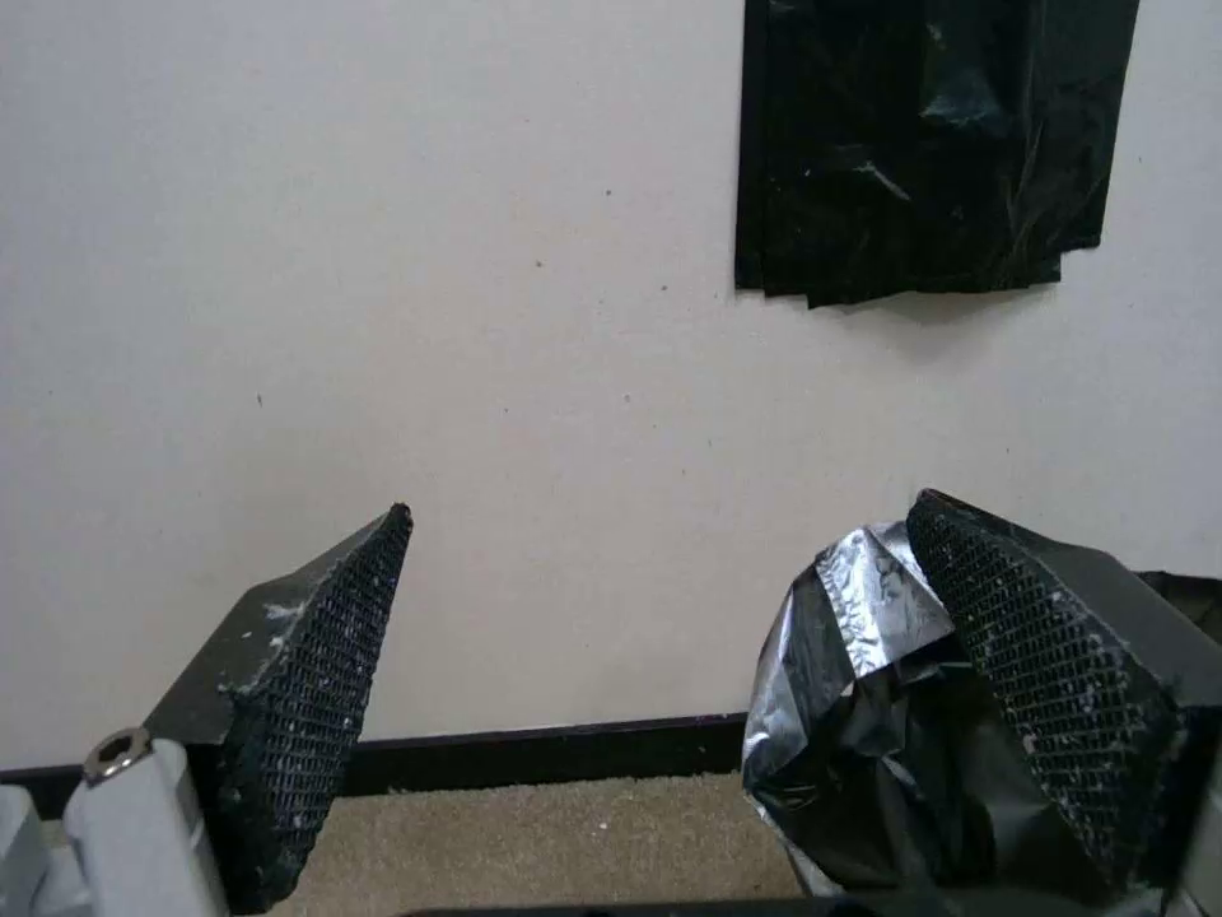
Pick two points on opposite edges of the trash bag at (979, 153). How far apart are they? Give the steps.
True span: about 30.3 cm
Edges: (741, 153), (1111, 153)
Span in the image = 1111 - 741 = 370 px
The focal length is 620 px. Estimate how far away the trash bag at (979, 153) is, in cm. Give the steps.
Depth = focal length * true span / span in the image = 620 * 30.3 / 370 = 50.8 cm
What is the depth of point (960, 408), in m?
0.575
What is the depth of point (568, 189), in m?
0.514
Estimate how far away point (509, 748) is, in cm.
67.6
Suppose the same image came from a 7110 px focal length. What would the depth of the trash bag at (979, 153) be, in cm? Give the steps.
Depth = focal length * true span / span in the image = 7110 * 30.3 / 370 = 582.3 cm
